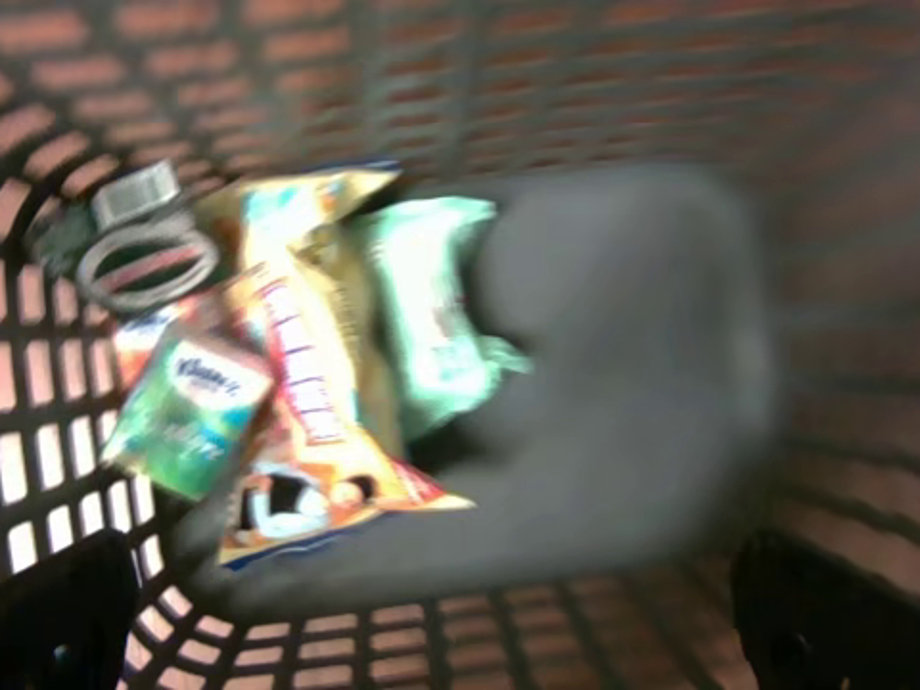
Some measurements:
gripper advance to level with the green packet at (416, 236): 26 centimeters
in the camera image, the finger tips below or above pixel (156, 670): above
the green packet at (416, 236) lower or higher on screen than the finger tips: higher
